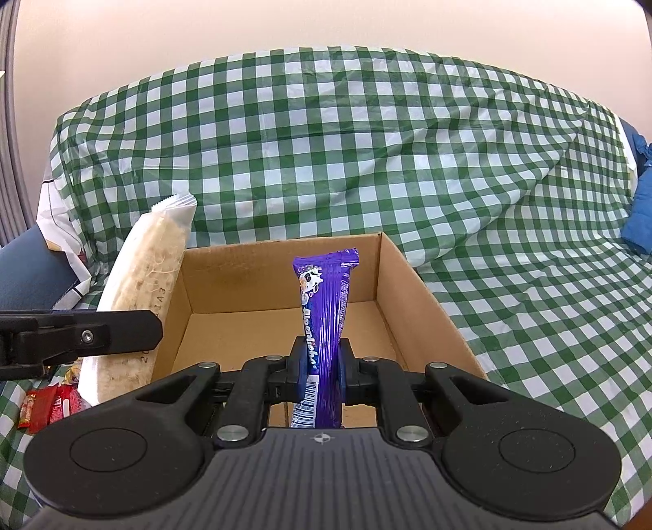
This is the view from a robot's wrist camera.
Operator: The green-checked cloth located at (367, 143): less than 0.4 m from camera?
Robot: No
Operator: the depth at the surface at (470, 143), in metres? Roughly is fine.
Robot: About 0.57 m
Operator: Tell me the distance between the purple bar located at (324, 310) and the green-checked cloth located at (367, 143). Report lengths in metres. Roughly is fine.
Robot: About 0.52 m
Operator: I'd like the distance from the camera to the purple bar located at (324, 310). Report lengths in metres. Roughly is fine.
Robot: About 0.14 m
